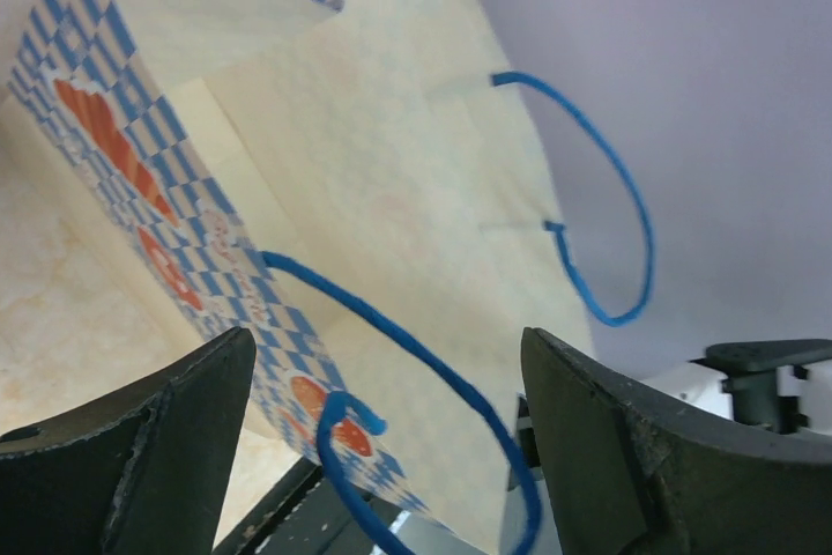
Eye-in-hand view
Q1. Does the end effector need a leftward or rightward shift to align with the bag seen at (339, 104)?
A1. left

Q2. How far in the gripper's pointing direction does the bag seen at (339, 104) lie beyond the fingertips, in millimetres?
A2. 197 millimetres

